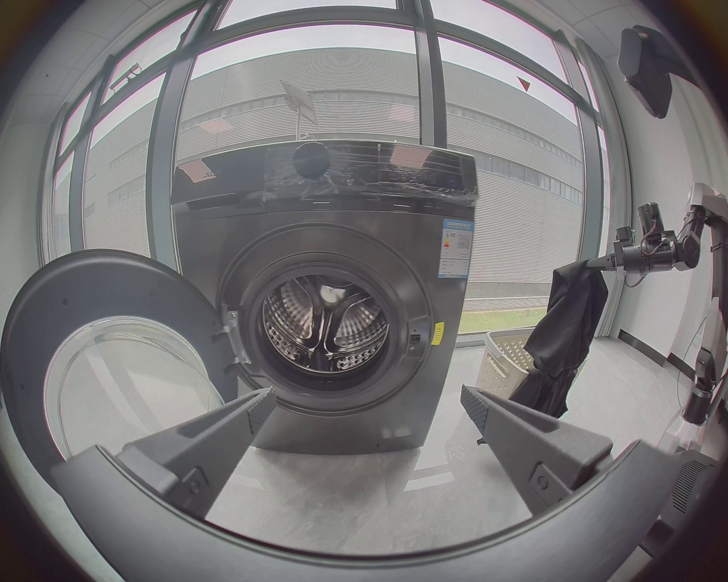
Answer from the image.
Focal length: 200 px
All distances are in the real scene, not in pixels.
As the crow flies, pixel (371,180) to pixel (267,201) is 174 mm.
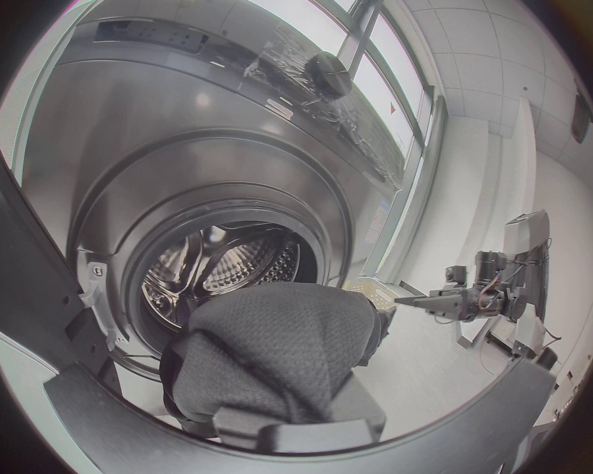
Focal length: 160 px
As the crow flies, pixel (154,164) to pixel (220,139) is 63 mm.
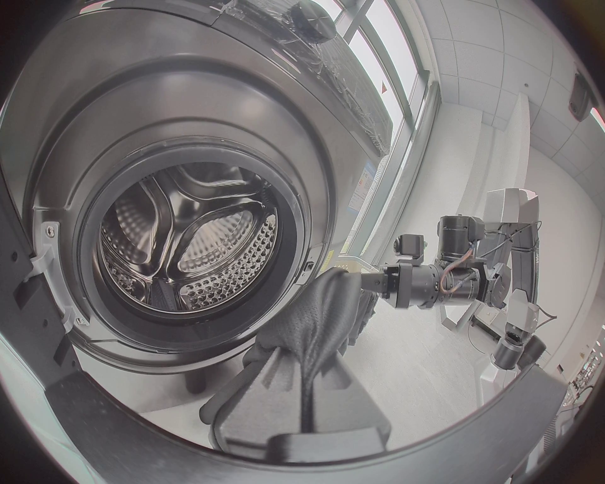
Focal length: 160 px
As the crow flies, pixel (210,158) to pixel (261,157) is 55 mm.
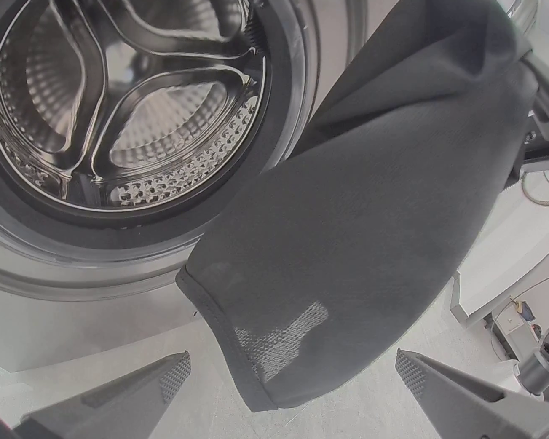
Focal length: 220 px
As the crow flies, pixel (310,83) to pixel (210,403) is 599 mm.
